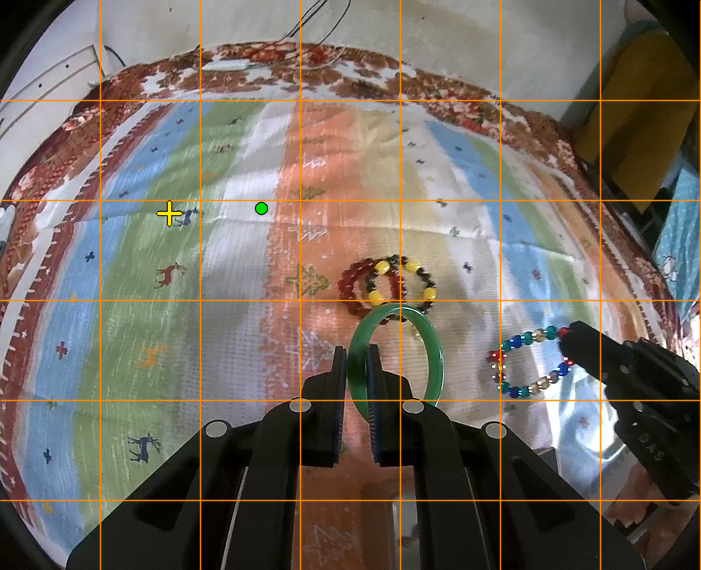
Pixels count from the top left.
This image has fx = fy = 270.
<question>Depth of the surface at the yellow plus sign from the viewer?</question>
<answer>25.5 cm</answer>
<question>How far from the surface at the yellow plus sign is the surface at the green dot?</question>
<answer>11.6 cm</answer>
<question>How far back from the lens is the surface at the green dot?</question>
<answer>29.2 cm</answer>
